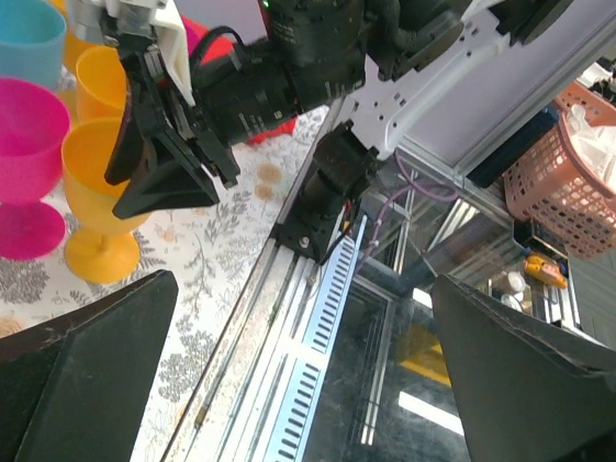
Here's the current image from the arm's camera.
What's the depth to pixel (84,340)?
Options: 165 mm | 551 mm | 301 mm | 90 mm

90 mm

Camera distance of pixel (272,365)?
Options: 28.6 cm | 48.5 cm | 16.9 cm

48.5 cm

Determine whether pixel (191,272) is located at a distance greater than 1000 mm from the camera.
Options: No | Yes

No

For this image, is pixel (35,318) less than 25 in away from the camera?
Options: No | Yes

Yes

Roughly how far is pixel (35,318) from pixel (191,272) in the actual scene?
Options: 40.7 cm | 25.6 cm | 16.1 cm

16.1 cm

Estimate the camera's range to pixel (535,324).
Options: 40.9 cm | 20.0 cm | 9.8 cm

9.8 cm

